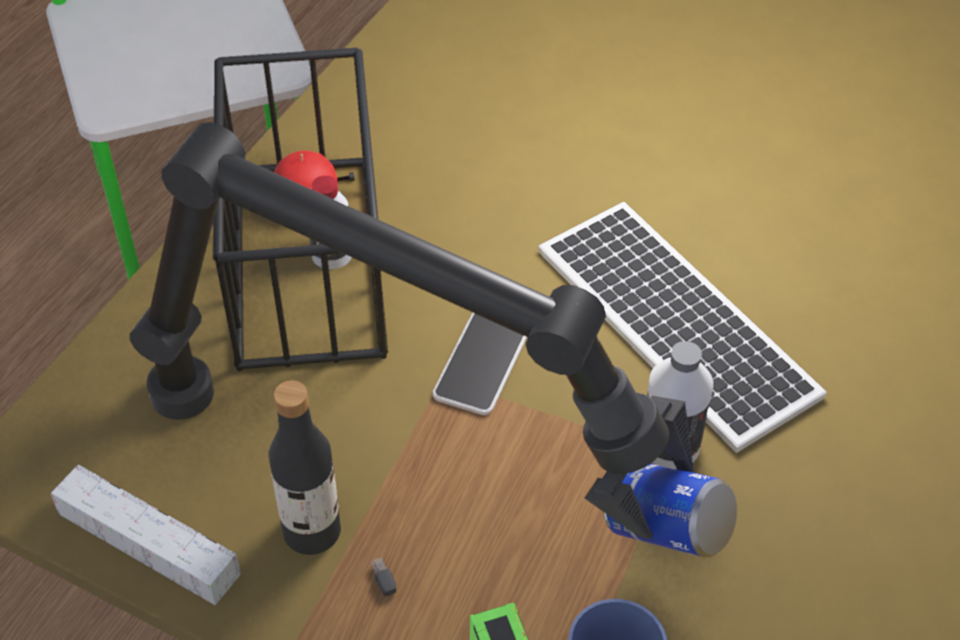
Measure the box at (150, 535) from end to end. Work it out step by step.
Actual size ≈ 21.0 cm
Edge pixels: (60, 483), (232, 583)
Size in pixels = √((232 − 60)² + (583 − 483)²) = 199 px
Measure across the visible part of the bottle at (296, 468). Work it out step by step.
Actual size ≈ 5.8 cm
Edge pixels: (271, 472), (332, 463)
Size in pixels = √((332 − 271)² + (472 − 463)²) = 62 px
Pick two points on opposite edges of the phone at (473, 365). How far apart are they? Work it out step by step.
Actual size ≈ 6.9 cm
Edge pixels: (452, 355), (506, 380)
Size in pixels = √((506 − 452)² + (380 − 355)²) = 60 px
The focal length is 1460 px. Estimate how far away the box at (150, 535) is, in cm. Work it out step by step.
Distance from the camera = focal length × actual size / size in pixels = 1460 × 21.0 / 199 = 154.1 cm
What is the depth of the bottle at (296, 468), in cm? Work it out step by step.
Distance from the camera = focal length × actual size / size in pixels = 1460 × 5.8 / 62 = 136.6 cm
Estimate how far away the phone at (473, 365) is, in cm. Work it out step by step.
Distance from the camera = focal length × actual size / size in pixels = 1460 × 6.9 / 60 = 167.9 cm
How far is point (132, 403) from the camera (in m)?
1.613
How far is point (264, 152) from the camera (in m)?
1.873
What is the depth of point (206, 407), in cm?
160.3
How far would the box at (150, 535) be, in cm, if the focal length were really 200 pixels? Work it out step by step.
Distance from the camera = focal length × actual size / size in pixels = 200 × 21.0 / 199 = 21.1 cm
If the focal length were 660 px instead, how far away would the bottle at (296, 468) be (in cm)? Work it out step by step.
Distance from the camera = focal length × actual size / size in pixels = 660 × 5.8 / 62 = 61.7 cm
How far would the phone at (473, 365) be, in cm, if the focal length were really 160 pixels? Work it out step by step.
Distance from the camera = focal length × actual size / size in pixels = 160 × 6.9 / 60 = 18.4 cm
